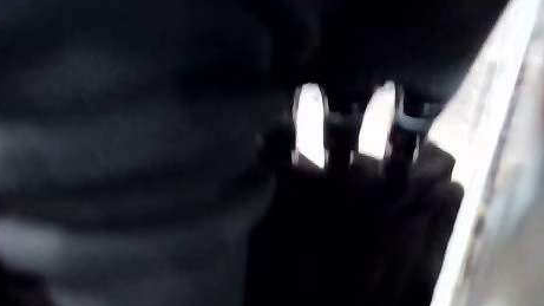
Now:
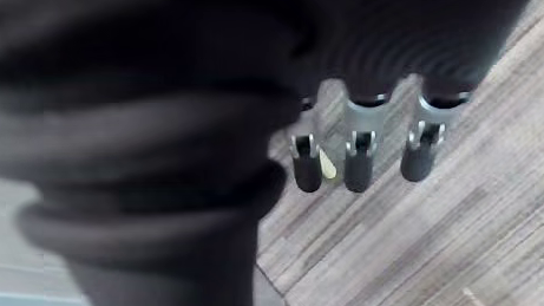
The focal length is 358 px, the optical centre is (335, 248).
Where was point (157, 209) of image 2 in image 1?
on the gripper
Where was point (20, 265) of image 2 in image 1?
out of view
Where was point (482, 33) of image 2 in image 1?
on the gripper
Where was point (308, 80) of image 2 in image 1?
on the gripper
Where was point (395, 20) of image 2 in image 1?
on the gripper
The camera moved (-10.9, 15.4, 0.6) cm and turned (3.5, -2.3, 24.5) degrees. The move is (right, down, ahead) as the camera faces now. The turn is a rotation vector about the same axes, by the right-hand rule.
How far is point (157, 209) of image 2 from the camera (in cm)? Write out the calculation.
Match in image 1: it moves with the camera, so can't triangulate
Depth by eye ≈ 4.8 cm
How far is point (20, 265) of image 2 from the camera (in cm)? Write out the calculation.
Match in image 1: out of view, so can't triangulate
Depth by eye ≈ 32.8 cm
